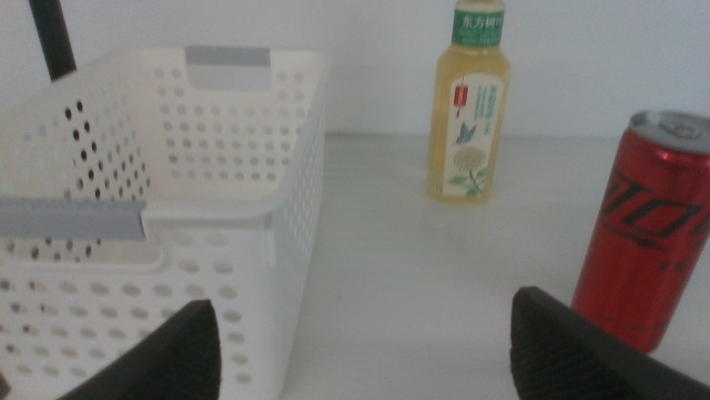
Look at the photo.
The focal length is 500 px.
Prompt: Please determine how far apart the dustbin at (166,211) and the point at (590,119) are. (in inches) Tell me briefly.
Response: Approximately 21.8 inches.

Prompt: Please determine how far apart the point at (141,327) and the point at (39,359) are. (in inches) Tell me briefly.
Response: Approximately 2.4 inches.

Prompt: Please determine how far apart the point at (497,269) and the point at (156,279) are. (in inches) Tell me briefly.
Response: Approximately 10.6 inches.

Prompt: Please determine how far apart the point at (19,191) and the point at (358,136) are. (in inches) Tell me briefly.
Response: Approximately 15.9 inches.

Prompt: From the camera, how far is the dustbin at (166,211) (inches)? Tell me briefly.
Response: Looks like 8.1 inches.

